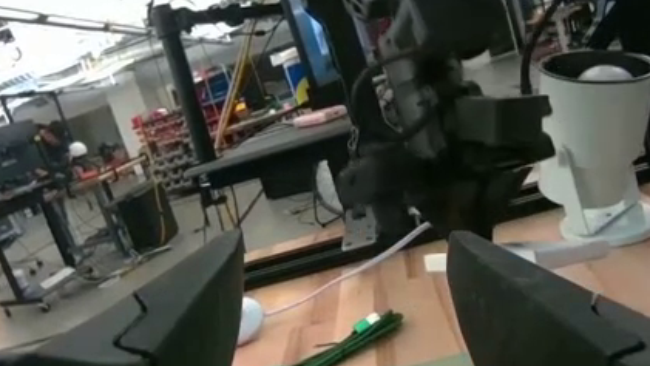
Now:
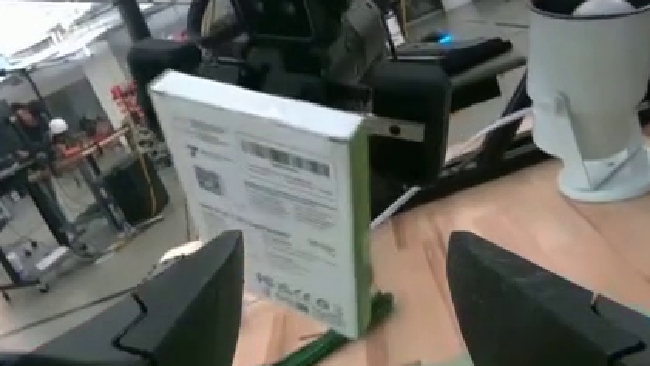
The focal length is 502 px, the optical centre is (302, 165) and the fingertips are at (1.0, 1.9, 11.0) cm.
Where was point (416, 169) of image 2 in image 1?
[427, 198]
